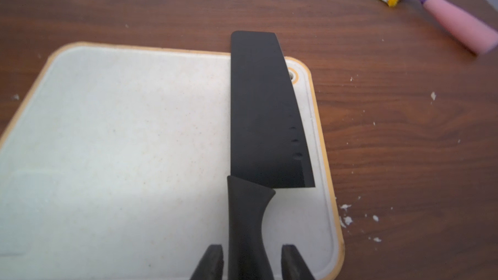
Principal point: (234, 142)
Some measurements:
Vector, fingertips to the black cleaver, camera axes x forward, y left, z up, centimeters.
[6.2, -2.2, 4.1]

